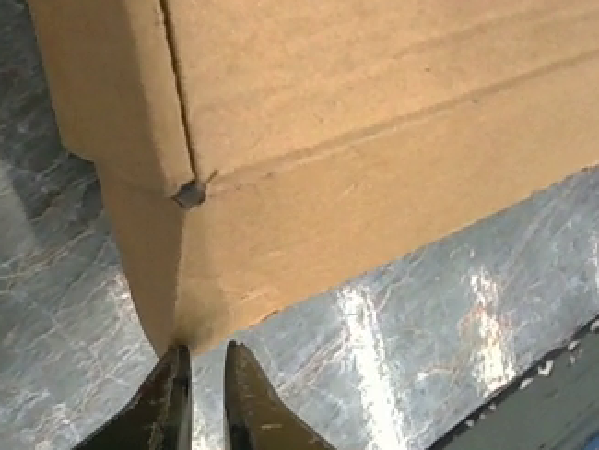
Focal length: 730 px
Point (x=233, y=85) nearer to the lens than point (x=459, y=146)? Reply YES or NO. YES.
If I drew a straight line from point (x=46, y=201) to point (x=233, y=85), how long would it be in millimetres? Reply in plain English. It comes to 62 millimeters.
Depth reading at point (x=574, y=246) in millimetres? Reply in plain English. About 280 millimeters.
